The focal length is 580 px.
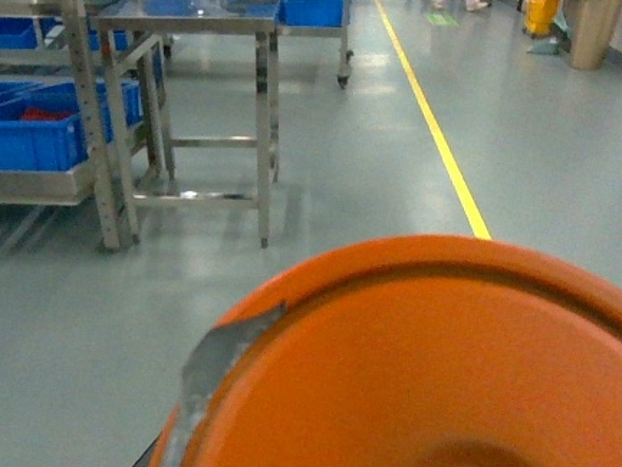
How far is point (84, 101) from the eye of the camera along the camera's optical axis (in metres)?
1.735

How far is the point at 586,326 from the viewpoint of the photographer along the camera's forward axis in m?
0.083

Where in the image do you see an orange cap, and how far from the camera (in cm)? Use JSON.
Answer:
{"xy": [451, 424], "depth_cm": 8.7}

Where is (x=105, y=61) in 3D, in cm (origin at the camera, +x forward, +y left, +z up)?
(174.0, 62.5, 52.4)

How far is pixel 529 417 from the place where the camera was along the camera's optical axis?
85mm

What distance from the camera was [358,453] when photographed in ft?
0.284

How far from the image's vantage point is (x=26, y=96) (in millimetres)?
2113

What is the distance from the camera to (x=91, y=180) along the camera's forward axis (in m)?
1.869

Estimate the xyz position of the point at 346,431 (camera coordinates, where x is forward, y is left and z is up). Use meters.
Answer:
(0.087, -0.005, -0.030)

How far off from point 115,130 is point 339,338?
6.285ft

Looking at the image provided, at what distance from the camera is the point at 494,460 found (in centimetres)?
8.5

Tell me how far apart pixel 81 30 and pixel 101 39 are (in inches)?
3.69

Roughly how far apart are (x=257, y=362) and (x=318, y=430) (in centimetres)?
1.4

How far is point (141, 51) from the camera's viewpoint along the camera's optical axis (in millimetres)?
2041
